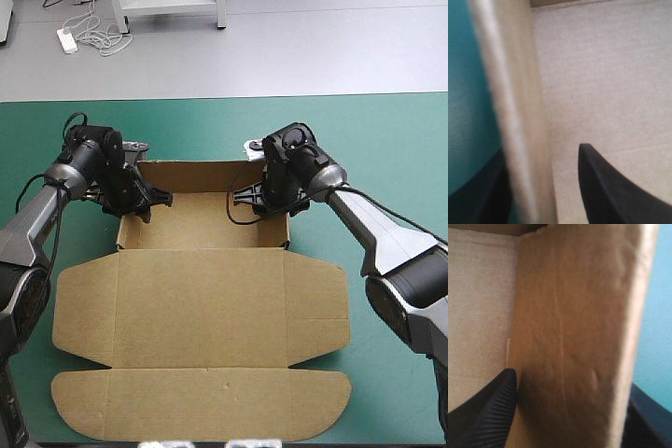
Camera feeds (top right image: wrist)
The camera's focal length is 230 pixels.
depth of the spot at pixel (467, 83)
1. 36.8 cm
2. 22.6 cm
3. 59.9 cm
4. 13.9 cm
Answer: 4. 13.9 cm
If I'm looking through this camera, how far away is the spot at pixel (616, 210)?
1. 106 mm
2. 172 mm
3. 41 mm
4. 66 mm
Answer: 4. 66 mm
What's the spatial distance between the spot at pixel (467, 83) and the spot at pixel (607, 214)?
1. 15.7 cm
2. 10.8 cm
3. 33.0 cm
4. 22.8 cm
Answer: 2. 10.8 cm
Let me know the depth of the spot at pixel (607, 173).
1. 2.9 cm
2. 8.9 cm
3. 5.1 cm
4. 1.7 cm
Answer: 2. 8.9 cm
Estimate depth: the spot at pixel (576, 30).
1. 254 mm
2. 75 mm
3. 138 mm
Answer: 3. 138 mm
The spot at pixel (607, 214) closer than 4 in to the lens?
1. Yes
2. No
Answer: 1. Yes
